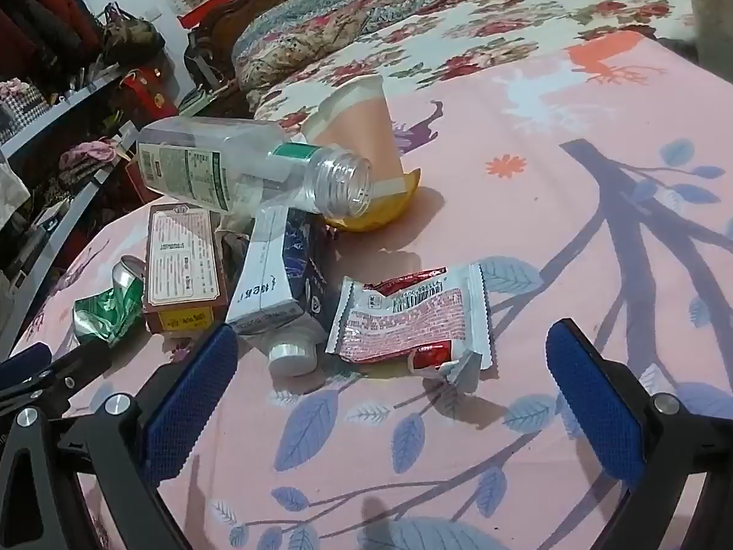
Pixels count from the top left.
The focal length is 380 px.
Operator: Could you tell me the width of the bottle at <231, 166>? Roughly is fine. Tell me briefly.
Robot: The bottle at <231, 166>: about 0.06m.
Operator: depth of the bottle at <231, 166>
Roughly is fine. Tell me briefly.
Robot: The camera is 0.22m from the bottle at <231, 166>.
